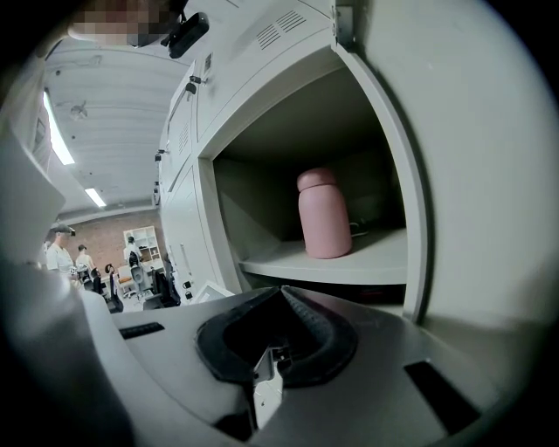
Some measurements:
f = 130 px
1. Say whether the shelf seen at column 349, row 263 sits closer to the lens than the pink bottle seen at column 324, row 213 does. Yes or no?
Yes
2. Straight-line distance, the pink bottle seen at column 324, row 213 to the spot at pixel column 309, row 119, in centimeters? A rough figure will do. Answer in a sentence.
Measured in 3D, the distance from the pink bottle seen at column 324, row 213 to the spot at pixel column 309, row 119 is 16 centimeters.
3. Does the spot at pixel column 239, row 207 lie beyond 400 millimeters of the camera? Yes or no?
No
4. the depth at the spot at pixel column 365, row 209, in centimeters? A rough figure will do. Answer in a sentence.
From the viewpoint of this photo, the spot at pixel column 365, row 209 is 40 centimeters away.
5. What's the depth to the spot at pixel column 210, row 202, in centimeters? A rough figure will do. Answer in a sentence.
In camera coordinates, the spot at pixel column 210, row 202 has a depth of 21 centimeters.
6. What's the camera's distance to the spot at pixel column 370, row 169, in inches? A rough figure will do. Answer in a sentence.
The distance from the camera to the spot at pixel column 370, row 169 is 14 inches.
